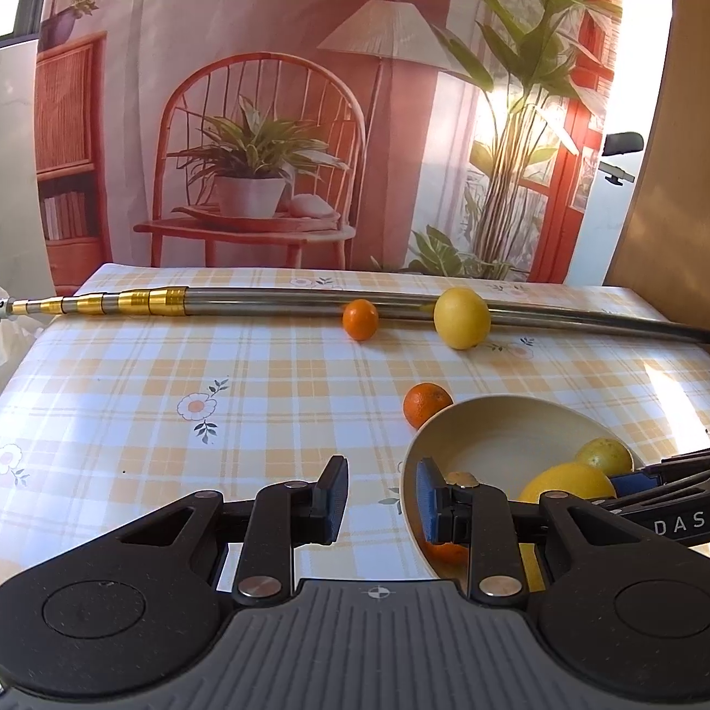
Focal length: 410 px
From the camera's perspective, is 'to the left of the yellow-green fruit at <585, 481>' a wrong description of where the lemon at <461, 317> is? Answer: no
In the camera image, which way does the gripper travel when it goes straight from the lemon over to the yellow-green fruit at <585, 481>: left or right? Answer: right
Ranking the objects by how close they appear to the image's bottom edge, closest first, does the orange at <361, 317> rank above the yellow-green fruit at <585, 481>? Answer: no
